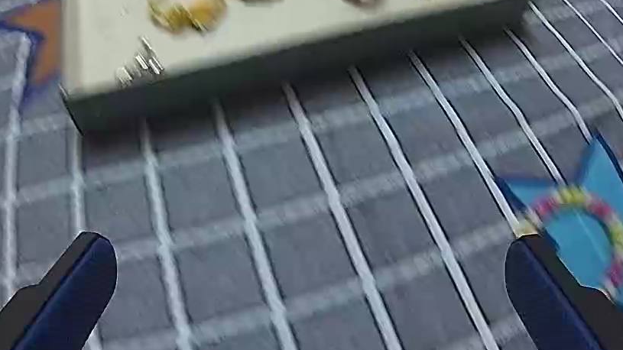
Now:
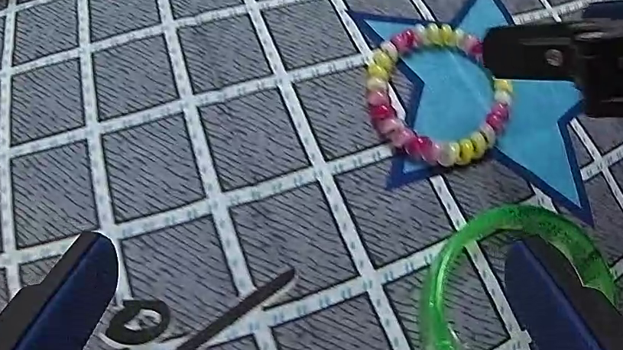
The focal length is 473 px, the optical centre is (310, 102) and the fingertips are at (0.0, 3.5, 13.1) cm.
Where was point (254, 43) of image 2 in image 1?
[415, 211]
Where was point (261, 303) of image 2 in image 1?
out of view
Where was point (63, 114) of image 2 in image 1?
[240, 291]
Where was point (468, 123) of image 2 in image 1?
[594, 279]
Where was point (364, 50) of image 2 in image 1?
[509, 215]
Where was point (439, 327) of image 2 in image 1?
out of view
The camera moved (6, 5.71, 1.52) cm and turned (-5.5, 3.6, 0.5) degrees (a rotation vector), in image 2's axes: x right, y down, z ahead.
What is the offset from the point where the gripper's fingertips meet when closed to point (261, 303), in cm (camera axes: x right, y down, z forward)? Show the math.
Match in image 1: out of view, so can't triangulate
Depth ≈ 14.0 cm
Right of the camera ≈ -1.5 cm
Down from the camera ≈ 6.4 cm
From the fingertips = (right, down, depth) − fingertips = (-1.5, 6.4, 14.0) − (0.0, 3.5, 13.1) = (-1.5, 2.9, 0.9) cm
Would the fingertips close on that exact spot? no
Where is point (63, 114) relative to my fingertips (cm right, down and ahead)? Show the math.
Match in image 1: (240, 291)
Lens distortion: too large to triangulate
Depth ≈ 17.2 cm
Right of the camera ≈ -10.0 cm
Down from the camera ≈ 0.5 cm
From the fingertips = (right, down, depth) − fingertips = (-10.0, 0.5, 17.2) − (0.0, 3.5, 13.1) = (-10.0, -3.0, 4.1) cm
Would the fingertips close on that exact spot? no
